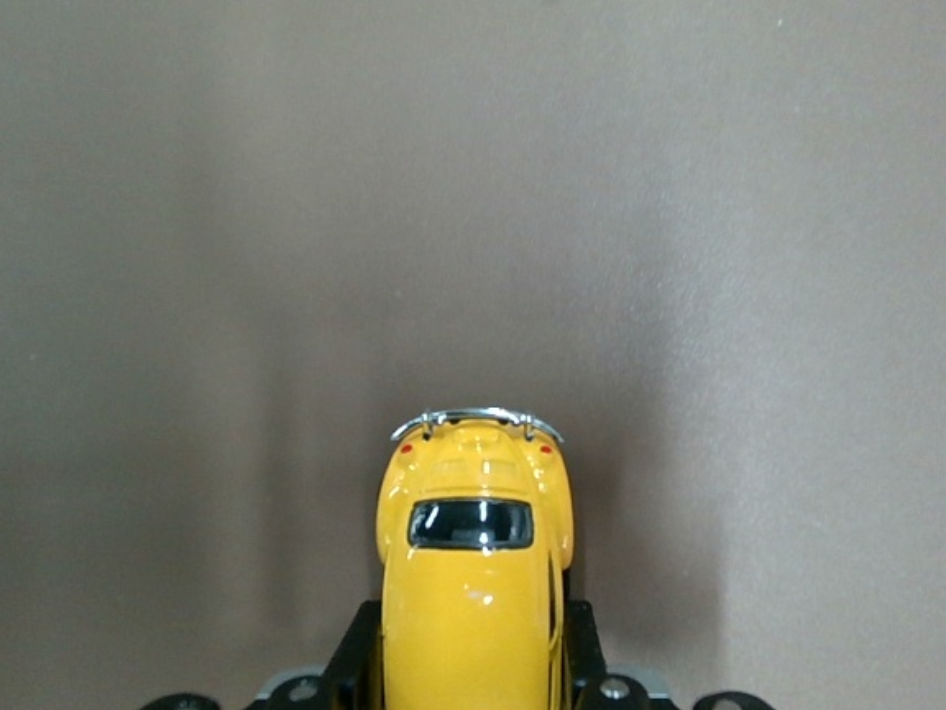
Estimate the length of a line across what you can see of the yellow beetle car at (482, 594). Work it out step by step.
Real size ≈ 3.8 cm
Opposite edges: (383, 594), (564, 594)
Size in the image = 564 − 383 = 181 px
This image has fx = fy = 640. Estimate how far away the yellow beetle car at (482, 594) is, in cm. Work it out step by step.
Distance from the camera = focal length × real size / size in the image = 640 × 3.8 / 181 = 13.4 cm
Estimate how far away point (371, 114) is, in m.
0.16
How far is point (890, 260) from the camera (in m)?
0.15
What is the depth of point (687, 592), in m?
0.15
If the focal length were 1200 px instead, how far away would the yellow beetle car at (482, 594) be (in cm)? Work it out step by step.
Distance from the camera = focal length × real size / size in the image = 1200 × 3.8 / 181 = 25.2 cm
